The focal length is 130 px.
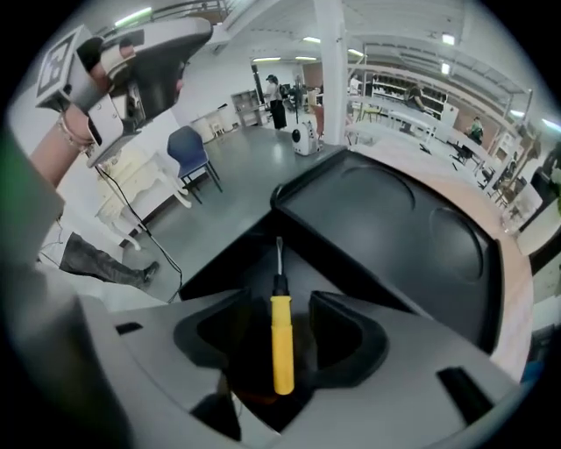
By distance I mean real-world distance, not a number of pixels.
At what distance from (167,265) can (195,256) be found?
38.2 centimetres

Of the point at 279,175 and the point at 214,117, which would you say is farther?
the point at 214,117

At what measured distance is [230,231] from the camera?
1.199 m

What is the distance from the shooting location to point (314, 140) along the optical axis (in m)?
1.640

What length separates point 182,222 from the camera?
4.547ft

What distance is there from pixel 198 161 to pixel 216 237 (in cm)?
93.1

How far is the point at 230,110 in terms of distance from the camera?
3.177 m

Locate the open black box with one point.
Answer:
(233, 262)

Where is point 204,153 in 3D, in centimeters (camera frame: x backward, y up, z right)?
(-140.5, 90.6, -98.1)

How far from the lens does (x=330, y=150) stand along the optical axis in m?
1.795

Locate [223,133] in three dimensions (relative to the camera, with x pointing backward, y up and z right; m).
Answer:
(-3.405, 2.842, -1.811)

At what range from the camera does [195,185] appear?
1725 mm

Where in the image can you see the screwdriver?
[282,346]

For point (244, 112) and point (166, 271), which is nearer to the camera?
point (166, 271)

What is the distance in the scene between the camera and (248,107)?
3.406 meters

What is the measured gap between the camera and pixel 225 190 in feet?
5.191

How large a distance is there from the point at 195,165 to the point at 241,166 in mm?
755

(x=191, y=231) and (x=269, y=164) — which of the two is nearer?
(x=191, y=231)

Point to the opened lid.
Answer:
[394,228]

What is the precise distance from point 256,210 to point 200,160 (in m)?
0.941
